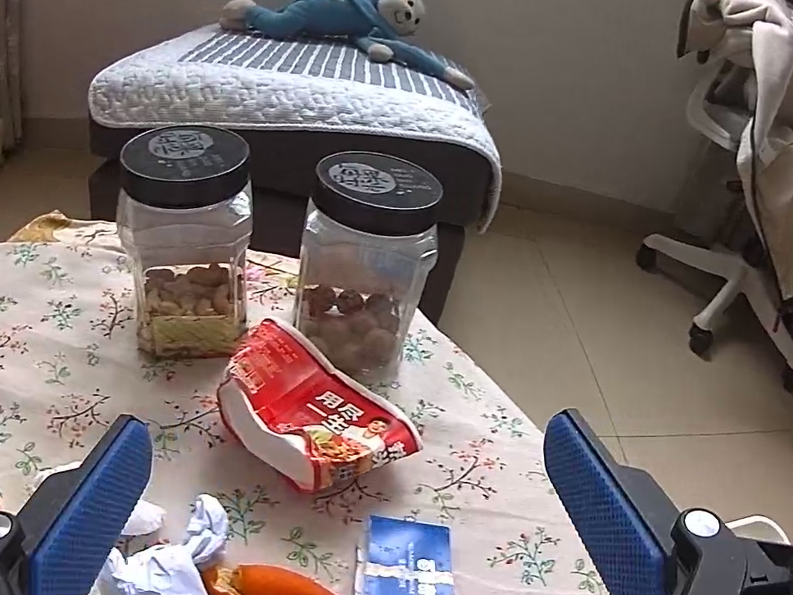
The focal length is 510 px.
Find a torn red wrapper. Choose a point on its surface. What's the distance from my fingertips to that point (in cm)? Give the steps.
Where the fingertips would meet: pixel (346, 414), depth ≈ 13.1 cm
Torn red wrapper: pixel (296, 414), depth ≈ 32.9 cm
Ahead = object depth - fingertip depth = 32.9 - 13.1 = 19.8 cm
Right of the fingertips ≈ -3.4 cm
Down from the fingertips ≈ 5.3 cm
Distance = √(ahead² + right² + down²) = √(19.8² + (-3.4)² + 5.3²) = 20.8 cm
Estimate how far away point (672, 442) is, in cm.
72.9
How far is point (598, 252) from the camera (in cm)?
120.4
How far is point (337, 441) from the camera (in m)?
0.312
